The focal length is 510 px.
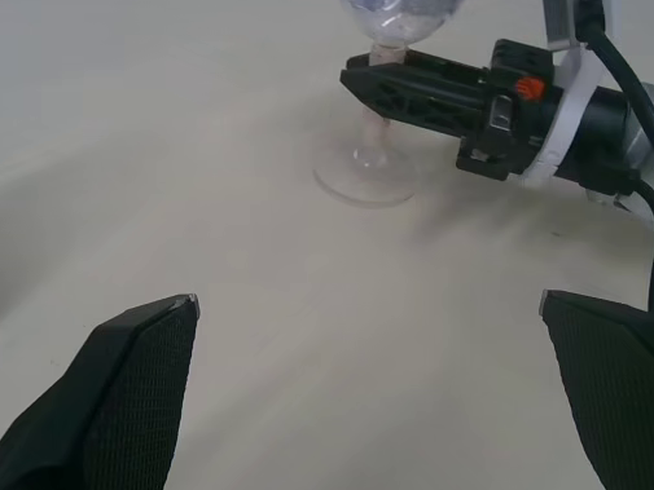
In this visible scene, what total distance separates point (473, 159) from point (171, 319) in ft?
0.641

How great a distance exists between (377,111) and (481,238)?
88mm

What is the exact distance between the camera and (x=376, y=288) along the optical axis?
0.813ft

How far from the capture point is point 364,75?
0.251 m

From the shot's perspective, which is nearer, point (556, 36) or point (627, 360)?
point (627, 360)

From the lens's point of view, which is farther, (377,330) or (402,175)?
(402,175)

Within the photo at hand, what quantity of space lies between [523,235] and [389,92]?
0.359 feet

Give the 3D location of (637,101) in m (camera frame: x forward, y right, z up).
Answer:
(0.197, 0.120, 0.056)

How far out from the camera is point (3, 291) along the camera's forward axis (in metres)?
0.229

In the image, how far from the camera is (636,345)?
0.238 feet

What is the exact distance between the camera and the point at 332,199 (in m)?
0.288

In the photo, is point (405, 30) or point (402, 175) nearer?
point (405, 30)

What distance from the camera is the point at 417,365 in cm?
22.0

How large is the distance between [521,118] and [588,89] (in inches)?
1.12

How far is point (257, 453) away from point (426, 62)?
0.624 feet

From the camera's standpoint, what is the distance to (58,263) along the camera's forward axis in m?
0.242

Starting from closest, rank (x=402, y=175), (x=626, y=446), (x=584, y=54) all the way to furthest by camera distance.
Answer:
1. (x=626, y=446)
2. (x=584, y=54)
3. (x=402, y=175)

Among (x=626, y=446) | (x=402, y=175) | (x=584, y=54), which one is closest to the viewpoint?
(x=626, y=446)

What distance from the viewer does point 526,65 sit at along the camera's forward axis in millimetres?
236

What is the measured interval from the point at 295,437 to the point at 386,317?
0.234 ft

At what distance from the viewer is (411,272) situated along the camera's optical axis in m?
0.257

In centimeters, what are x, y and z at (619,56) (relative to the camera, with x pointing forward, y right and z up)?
(19.8, 11.3, 7.3)

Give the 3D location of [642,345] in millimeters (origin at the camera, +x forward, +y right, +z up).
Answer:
(71, 45, -14)
